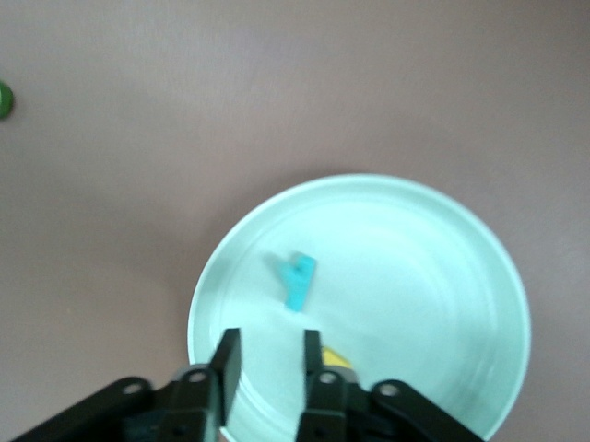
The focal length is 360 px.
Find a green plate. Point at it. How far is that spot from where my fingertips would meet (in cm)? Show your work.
Where the fingertips would meet: at (273, 352), depth ~ 16.4 cm
Green plate: at (417, 296), depth ~ 22.3 cm
Forward = object depth - fingertip depth = 22.3 - 16.4 = 5.9 cm
Right of the fingertips ~ 8.6 cm
Down from the fingertips ~ -1.3 cm
Distance = sqrt(forward**2 + right**2 + down**2) = sqrt(5.9**2 + 8.6**2 + (-1.3)**2) = 10.5 cm
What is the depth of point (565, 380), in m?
0.232
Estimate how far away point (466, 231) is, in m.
0.202
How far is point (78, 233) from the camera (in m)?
0.234
